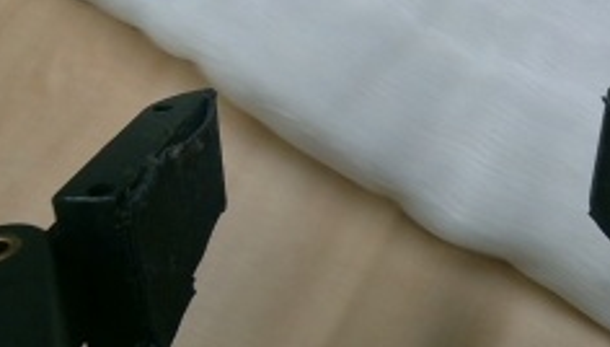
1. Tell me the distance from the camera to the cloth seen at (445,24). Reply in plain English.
Estimated at 0.166 meters.
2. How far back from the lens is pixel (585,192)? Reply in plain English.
0.144 meters from the camera.
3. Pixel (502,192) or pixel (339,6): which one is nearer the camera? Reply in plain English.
Closer: pixel (502,192)
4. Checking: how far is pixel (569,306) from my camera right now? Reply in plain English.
Approximately 0.135 meters.
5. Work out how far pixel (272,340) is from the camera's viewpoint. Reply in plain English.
Pixel (272,340) sits about 0.142 meters away.
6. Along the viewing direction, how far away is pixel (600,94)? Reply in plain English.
Roughly 0.154 meters.
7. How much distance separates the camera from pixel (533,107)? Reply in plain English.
I'd say 0.155 meters.
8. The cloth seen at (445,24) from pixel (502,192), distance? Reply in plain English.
About 0.055 meters apart.
